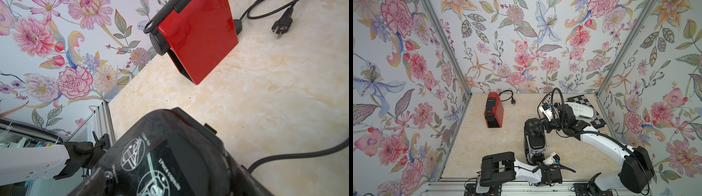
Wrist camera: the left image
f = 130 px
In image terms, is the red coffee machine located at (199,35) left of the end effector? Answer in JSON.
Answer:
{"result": false}
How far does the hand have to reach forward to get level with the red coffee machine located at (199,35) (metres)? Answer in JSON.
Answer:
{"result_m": 0.309}
